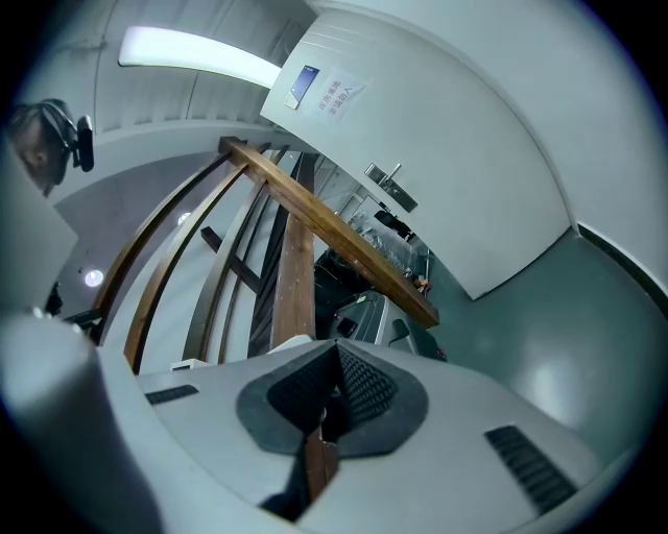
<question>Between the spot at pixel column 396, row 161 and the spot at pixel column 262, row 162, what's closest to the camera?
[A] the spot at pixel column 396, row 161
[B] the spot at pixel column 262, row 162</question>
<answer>A</answer>
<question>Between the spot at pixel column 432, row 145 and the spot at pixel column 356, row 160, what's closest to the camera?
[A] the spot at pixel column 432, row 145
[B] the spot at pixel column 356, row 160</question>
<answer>A</answer>
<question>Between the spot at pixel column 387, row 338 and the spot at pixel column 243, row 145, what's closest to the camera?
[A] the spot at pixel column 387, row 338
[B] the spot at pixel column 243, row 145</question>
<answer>A</answer>
